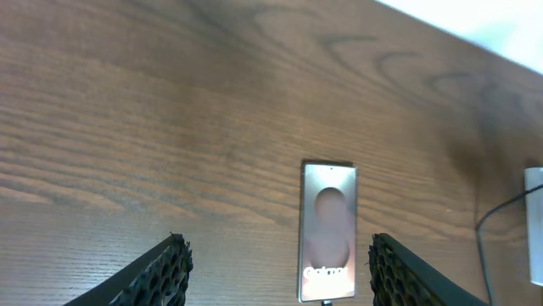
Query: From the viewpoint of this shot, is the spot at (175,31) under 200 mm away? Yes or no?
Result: no
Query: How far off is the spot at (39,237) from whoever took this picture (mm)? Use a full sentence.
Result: The spot at (39,237) lies at roughly 243 mm from the camera.
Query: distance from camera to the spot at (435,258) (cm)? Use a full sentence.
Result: From the lens, the spot at (435,258) is about 40.4 cm away.
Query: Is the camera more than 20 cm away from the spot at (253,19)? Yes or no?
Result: yes
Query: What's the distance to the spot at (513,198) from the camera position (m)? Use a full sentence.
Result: The z-distance from the camera to the spot at (513,198) is 0.485 m.
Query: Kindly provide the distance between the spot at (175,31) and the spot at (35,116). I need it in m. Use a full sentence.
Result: A straight line from the spot at (175,31) to the spot at (35,116) would be 0.160 m long.
